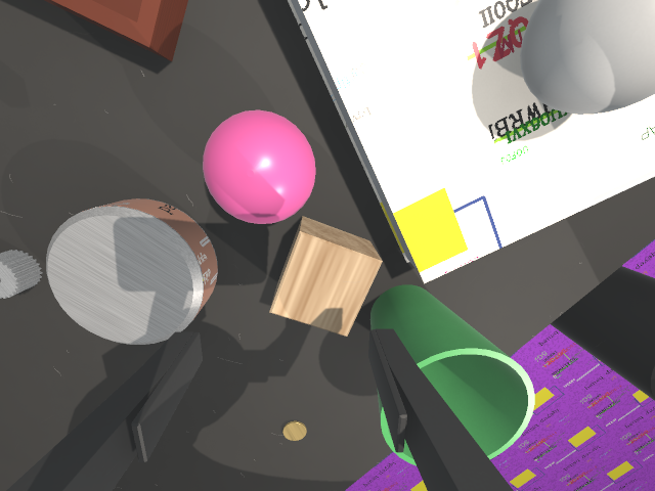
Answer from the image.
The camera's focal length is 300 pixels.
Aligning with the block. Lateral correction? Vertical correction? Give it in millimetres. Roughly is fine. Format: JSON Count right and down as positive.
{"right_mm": 18, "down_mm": -8}
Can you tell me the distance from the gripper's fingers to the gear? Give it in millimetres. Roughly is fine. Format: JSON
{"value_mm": 185}
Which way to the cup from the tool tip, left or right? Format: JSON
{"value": "right"}
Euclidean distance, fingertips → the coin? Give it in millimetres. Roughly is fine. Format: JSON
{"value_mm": 171}
